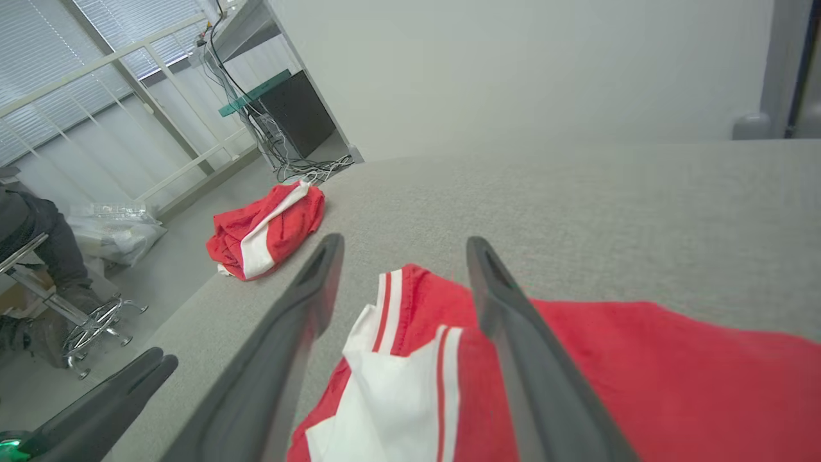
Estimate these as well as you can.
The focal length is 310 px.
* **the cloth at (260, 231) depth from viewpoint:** 36.7 cm
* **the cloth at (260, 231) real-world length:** 16.0 cm
